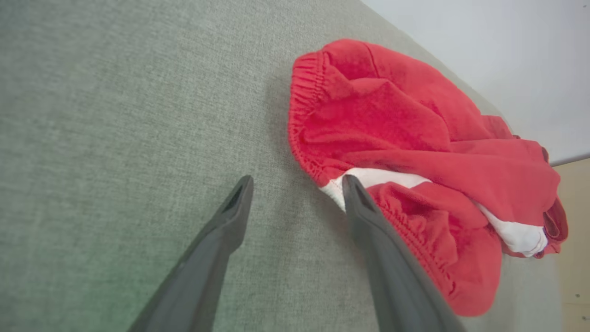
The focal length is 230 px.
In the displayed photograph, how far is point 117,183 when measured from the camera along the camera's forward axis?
92 mm

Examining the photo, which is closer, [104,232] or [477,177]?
[104,232]

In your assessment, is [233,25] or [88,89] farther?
[233,25]

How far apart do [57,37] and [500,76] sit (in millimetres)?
813

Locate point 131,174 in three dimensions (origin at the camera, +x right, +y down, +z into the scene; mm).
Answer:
(-71, -1, 95)

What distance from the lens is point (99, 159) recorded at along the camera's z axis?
0.296 ft

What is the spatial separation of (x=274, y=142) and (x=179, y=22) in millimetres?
87

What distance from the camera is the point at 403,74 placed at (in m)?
0.18

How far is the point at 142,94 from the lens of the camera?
0.341 feet

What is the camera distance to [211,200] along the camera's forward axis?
0.11m

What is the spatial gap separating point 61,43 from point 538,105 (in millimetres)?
991

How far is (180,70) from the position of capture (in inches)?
4.58

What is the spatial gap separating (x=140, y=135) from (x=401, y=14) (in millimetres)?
534

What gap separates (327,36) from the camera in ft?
0.64

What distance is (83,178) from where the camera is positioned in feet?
0.28

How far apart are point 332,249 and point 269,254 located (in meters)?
0.04

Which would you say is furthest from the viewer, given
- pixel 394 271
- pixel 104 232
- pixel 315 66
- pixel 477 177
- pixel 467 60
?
pixel 467 60

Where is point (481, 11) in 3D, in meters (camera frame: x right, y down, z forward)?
(0.373, -0.328, 0.418)

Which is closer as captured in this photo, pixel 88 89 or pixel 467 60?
pixel 88 89

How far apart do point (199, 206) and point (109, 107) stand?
0.06 metres

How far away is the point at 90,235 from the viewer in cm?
8.4

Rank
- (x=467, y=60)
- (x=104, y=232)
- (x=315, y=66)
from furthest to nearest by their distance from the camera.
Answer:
1. (x=467, y=60)
2. (x=315, y=66)
3. (x=104, y=232)

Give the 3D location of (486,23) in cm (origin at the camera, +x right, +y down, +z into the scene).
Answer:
(40.1, -31.8, 43.9)
